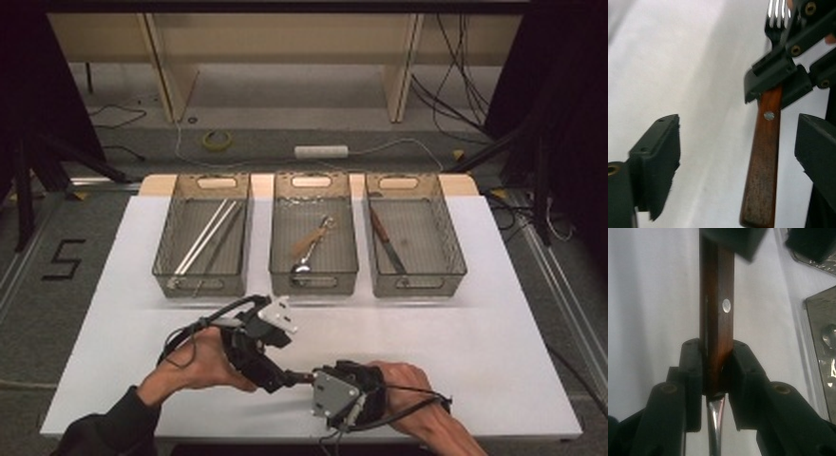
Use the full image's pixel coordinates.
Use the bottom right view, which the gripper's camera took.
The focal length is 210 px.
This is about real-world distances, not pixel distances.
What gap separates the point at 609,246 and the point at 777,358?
167 millimetres

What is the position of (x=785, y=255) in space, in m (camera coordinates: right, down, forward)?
(0.074, -0.104, 0.257)

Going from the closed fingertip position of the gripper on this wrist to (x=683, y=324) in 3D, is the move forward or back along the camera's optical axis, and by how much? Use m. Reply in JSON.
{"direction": "forward", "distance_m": 0.035}

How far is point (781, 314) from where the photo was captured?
8.83 inches

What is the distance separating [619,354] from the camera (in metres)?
0.115

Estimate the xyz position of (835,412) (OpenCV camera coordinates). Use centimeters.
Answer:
(11.2, 7.1, 22.2)

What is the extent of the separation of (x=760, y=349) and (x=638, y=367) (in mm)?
111

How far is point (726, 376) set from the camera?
0.264 feet

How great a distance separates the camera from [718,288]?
0.073m

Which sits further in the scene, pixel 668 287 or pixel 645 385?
pixel 668 287

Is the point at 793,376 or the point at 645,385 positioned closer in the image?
the point at 645,385

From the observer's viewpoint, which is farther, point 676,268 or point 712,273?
point 676,268

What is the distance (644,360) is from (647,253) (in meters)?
0.077

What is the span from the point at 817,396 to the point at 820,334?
0.067 metres

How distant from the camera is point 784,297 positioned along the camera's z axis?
234mm

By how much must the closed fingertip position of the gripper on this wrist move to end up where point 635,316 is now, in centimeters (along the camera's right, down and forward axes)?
(-5.0, -2.3, 1.4)

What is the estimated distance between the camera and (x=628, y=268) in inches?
5.15

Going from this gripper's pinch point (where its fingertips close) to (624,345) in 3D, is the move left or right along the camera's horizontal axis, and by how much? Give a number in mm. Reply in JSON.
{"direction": "left", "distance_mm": 53}

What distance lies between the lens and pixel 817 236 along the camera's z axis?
0.337ft

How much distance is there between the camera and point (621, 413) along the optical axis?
0.359ft

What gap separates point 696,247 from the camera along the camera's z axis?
0.172 metres

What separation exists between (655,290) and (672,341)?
38 mm

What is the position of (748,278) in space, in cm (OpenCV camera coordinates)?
(2.4, -6.1, 20.4)

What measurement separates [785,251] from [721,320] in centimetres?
22.4

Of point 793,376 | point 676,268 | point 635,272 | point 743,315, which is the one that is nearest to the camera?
point 635,272

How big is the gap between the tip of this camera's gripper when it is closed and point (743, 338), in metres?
0.074

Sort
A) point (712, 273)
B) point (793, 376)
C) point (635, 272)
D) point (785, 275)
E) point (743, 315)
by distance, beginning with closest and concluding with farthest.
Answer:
1. point (712, 273)
2. point (635, 272)
3. point (743, 315)
4. point (793, 376)
5. point (785, 275)
